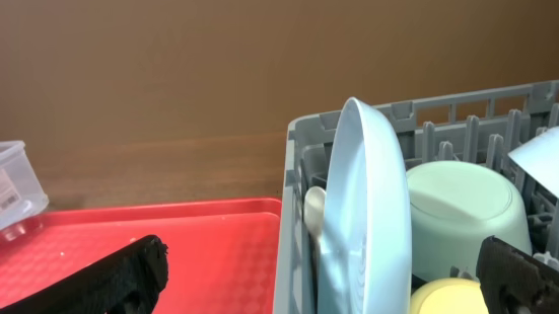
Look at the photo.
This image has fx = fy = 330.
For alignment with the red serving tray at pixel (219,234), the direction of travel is left.
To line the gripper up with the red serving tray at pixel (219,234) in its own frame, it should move 12.4 centimeters to the left and 20.5 centimeters down.
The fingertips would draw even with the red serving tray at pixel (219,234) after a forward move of 23.5 centimeters.
